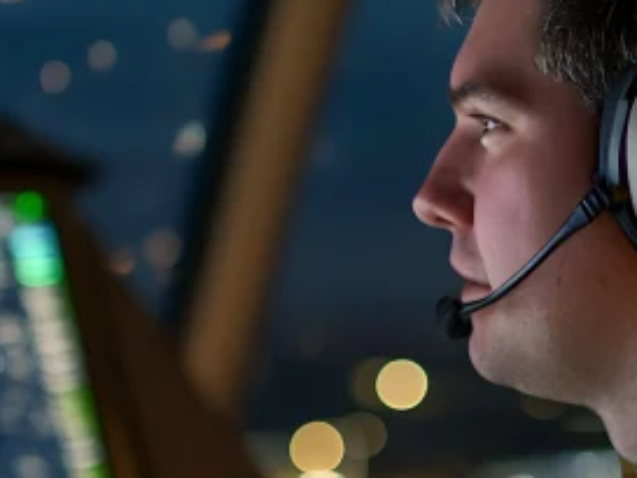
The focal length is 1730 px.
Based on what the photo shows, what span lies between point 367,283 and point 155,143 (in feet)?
1.14

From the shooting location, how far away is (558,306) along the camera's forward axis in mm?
1027

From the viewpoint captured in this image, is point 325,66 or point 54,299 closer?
point 54,299

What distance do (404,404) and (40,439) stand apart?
84cm

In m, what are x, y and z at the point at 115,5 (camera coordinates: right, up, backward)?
(-0.26, 0.30, -2.21)

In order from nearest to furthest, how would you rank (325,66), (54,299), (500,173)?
1. (500,173)
2. (54,299)
3. (325,66)

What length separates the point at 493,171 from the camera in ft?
3.52

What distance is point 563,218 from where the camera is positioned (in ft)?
3.38

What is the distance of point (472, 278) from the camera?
1.14 meters

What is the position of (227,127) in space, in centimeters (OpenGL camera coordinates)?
(-12, 15, -236)

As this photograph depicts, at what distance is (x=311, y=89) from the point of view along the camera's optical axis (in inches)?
91.1

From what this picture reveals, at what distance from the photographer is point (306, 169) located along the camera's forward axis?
235 cm

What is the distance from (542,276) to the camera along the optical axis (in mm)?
1034

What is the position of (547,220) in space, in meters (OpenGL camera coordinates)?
(0.14, 0.01, -1.04)

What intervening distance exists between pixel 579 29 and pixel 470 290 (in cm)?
21

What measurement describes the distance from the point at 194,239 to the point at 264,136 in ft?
0.58

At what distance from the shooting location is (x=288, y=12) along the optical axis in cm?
231

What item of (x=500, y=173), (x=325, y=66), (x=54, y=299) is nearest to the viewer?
(x=500, y=173)

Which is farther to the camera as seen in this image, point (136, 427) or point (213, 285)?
point (213, 285)

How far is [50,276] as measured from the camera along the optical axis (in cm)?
148

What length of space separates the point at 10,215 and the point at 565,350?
0.62 metres

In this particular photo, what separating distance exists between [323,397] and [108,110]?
18.4 inches

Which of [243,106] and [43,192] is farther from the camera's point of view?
[243,106]
